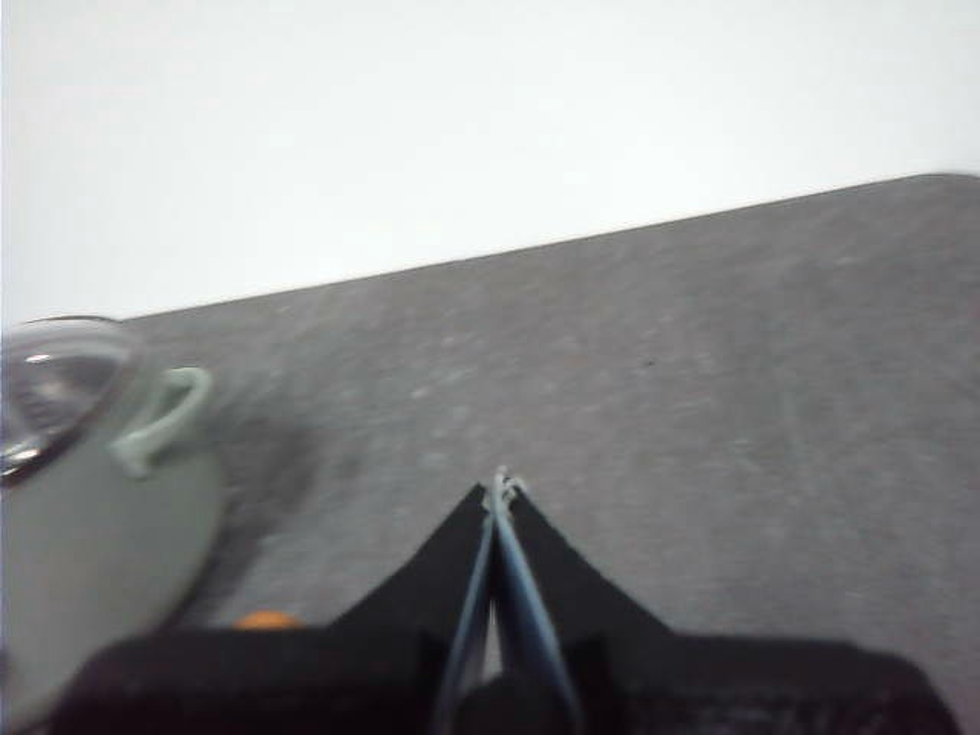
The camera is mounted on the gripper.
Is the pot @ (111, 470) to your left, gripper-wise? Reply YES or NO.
YES
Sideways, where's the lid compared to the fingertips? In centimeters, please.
28.5 cm left
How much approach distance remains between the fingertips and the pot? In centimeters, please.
about 19.0 cm
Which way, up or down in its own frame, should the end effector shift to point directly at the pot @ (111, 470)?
down
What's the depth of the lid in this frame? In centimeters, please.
about 45.6 cm
